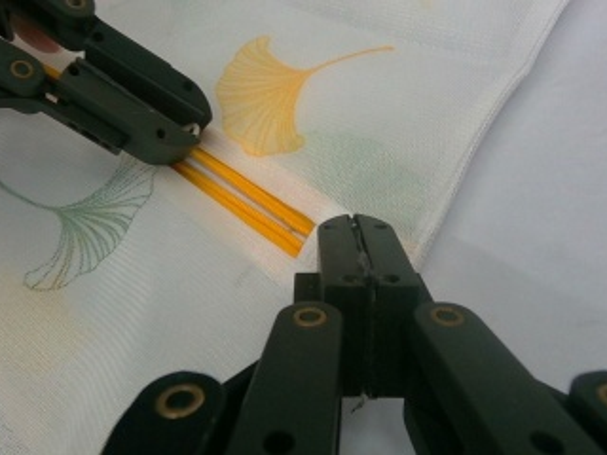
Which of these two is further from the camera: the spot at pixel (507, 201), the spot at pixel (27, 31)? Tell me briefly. It would be the spot at pixel (27, 31).
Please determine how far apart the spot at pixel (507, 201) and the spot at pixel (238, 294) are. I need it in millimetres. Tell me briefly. They're about 79 mm apart.
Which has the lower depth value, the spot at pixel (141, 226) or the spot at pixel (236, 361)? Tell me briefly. The spot at pixel (236, 361), I think.
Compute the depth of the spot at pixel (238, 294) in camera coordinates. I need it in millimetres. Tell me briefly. Roughly 119 mm from the viewpoint.
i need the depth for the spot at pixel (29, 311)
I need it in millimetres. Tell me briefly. I'd estimate 138 mm.
